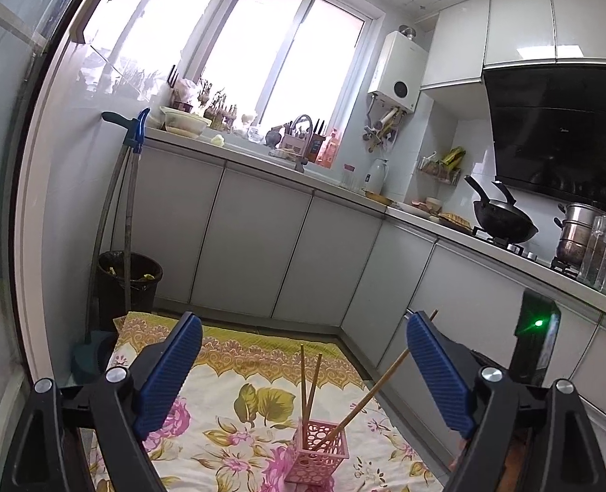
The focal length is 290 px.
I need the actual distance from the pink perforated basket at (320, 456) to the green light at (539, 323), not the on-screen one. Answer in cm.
Approx. 33.4 centimetres
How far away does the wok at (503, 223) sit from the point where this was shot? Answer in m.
Approx. 0.970 metres
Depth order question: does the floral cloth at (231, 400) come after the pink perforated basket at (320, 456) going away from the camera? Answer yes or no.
Yes
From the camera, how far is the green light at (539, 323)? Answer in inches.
Approx. 6.2 inches
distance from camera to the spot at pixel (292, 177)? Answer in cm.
Approx. 118.3 centimetres
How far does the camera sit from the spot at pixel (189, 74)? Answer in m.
Approx. 1.453 metres
